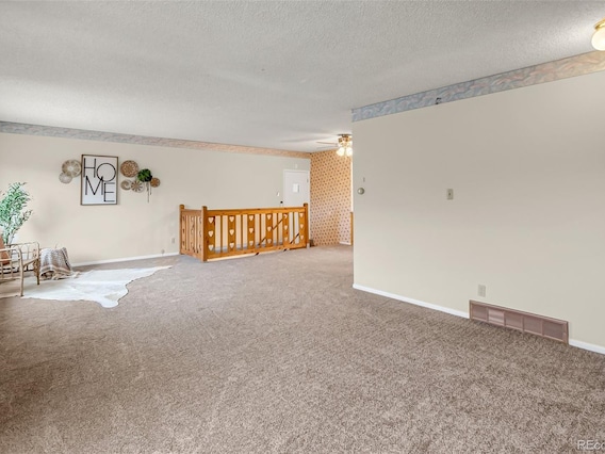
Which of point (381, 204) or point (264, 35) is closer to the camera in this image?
point (264, 35)

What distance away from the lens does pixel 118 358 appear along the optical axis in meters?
2.65

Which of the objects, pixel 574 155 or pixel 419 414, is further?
pixel 574 155

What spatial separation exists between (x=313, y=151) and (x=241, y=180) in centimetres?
226

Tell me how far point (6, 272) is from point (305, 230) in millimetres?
5641

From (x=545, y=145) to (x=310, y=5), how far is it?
95.5 inches

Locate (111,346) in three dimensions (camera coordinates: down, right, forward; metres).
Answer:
(1.04, -1.65, 2.85)

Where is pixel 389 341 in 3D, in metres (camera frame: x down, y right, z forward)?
(1.03, 0.78, 2.94)

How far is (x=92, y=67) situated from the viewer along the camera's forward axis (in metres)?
3.15

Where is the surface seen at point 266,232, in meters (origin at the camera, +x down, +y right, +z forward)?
(0.14, -0.84, 7.74)

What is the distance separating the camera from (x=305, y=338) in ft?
9.86

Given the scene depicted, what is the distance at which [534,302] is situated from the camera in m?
3.11

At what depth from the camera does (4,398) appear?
6.98ft

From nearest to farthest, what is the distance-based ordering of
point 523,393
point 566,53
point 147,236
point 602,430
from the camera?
point 602,430, point 523,393, point 566,53, point 147,236

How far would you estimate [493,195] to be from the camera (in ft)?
10.9

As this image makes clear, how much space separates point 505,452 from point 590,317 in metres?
1.90

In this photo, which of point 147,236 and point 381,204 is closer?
point 381,204

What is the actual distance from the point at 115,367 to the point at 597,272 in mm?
3992

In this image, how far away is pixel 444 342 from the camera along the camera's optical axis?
9.58 feet

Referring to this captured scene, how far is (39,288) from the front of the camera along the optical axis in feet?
15.4

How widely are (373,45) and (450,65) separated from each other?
2.98ft

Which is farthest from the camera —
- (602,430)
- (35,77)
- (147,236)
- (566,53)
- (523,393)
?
(147,236)

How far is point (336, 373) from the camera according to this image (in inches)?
94.5
